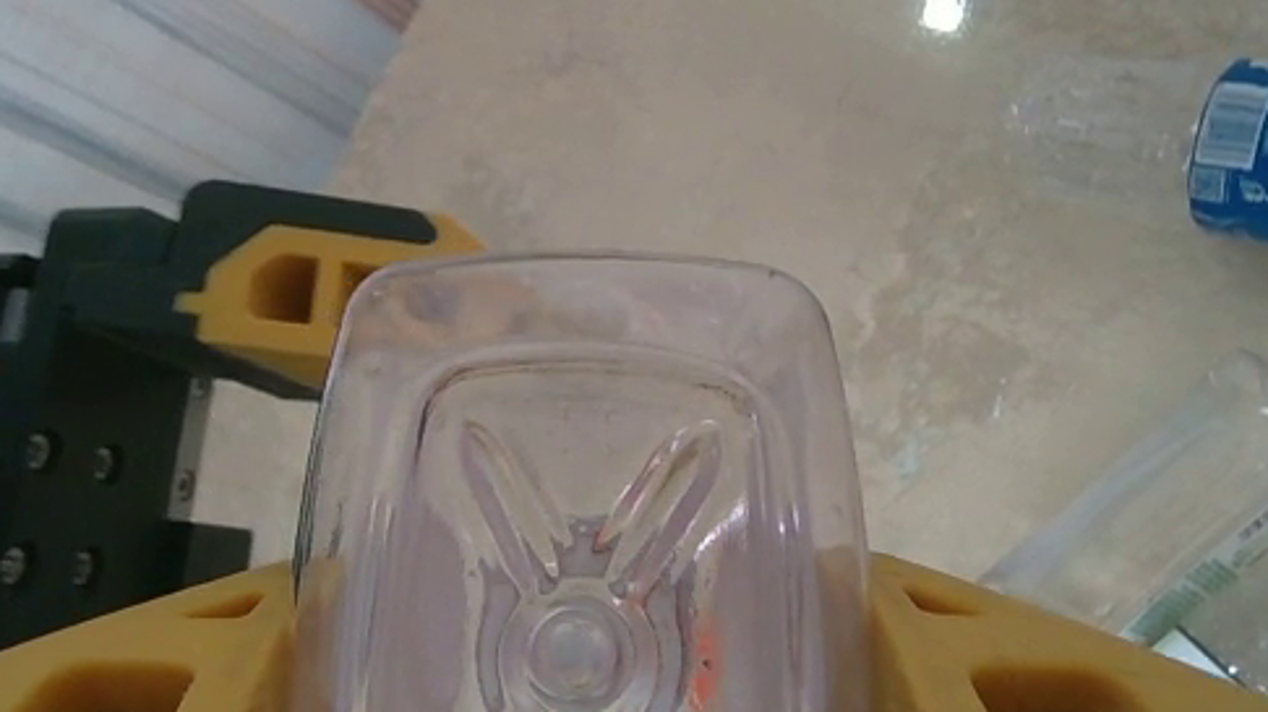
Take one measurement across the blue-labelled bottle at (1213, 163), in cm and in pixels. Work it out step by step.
Actual span ≈ 5.8 cm
Edge pixels: (1213, 69), (1213, 230)
Span in pixels = 230 − 69 = 161 px
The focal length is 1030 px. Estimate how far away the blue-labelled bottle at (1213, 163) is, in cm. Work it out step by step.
Depth = focal length × actual span ÷ span in pixels = 1030 × 5.8 ÷ 161 = 37.1 cm
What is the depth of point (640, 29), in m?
0.660
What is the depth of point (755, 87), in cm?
57.9
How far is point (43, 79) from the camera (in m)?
0.733
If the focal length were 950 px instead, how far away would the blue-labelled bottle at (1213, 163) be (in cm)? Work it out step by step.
Depth = focal length × actual span ÷ span in pixels = 950 × 5.8 ÷ 161 = 34.2 cm
